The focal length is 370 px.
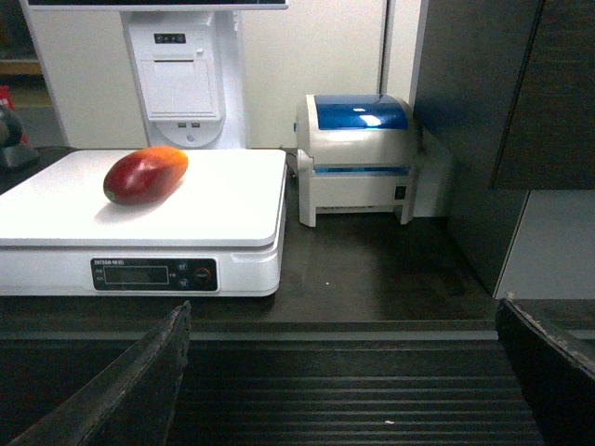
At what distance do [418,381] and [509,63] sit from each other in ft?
1.119

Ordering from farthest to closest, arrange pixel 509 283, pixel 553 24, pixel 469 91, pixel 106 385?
pixel 509 283 > pixel 469 91 > pixel 553 24 > pixel 106 385

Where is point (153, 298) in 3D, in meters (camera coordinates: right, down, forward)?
(-0.169, 0.076, 0.416)

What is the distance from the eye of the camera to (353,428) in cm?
47.1

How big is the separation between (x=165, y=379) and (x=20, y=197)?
1.607 ft

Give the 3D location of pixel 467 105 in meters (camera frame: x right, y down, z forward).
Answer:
(0.147, -0.114, 0.341)

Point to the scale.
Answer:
(215,209)

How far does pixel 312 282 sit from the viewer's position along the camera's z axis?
0.452 m

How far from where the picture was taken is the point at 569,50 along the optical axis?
249 millimetres

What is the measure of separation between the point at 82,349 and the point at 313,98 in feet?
1.491

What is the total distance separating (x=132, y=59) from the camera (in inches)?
23.25

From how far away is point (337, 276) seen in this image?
464 millimetres

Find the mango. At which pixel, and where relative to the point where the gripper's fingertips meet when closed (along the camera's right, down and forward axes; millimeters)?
(145, 173), offset (-182, -85, 305)

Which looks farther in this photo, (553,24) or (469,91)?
(469,91)

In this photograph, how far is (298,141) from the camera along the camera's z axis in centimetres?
55.6

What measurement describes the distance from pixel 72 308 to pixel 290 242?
27.3cm

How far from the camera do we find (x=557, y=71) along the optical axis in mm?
255

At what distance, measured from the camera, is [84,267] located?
381mm

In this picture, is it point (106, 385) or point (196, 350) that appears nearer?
point (106, 385)
